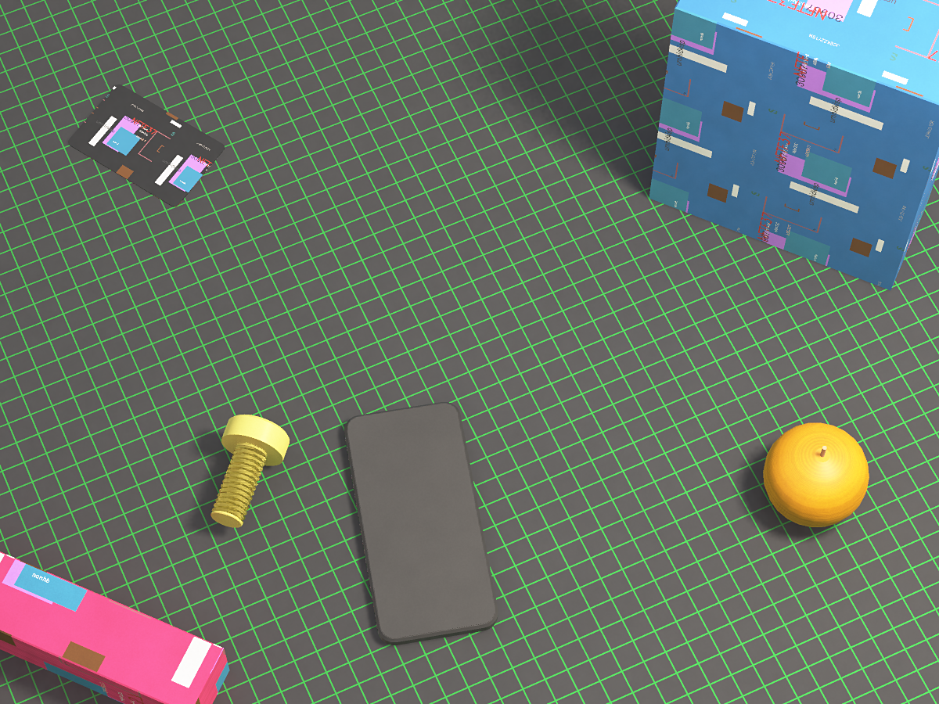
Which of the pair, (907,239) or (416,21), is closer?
(907,239)

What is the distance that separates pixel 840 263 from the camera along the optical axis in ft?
4.861

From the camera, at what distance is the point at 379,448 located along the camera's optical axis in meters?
1.428

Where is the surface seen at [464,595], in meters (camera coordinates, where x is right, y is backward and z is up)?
(-0.003, -1.387, -0.139)

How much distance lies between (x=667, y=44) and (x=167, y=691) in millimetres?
539

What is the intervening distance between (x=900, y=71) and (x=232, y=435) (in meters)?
0.431

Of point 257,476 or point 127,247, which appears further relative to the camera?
point 127,247

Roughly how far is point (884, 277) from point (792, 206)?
77mm

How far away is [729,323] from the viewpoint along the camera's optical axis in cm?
147.5

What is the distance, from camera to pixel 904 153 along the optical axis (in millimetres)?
1353

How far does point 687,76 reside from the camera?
1379 millimetres

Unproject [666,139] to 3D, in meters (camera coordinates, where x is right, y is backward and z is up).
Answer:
(0.117, -1.446, 0.127)

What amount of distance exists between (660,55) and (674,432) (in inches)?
10.52

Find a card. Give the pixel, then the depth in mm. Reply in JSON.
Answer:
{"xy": [146, 145], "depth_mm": 1530}

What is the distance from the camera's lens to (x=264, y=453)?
141.0cm

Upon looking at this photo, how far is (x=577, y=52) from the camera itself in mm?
1562

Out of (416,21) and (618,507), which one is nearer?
(618,507)

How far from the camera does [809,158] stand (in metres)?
1.398

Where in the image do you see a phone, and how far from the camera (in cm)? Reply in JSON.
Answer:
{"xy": [420, 524], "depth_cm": 140.7}
